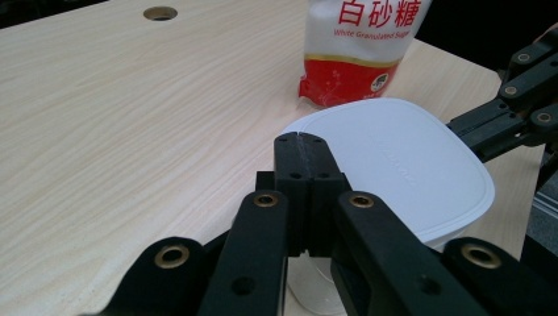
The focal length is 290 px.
the depth at the spot at pixel (54, 285)? No need to be exact. Use a full sentence. Answer: In this image, the depth of the spot at pixel (54, 285) is roughly 18 cm.
From where this photo was taken, how far away is the spot at pixel (70, 108)? No need to be exact. Use a full sentence. Answer: The spot at pixel (70, 108) appears at a camera distance of 28 cm.
I need to know if the spot at pixel (216, 74) is closer than 69 cm to the camera. (Y/N) Answer: Y
What's the z-distance of the container at pixel (358, 45) from the camera? No need to be exact. Use a full sentence. Answer: The container at pixel (358, 45) sits 26 cm from the camera.
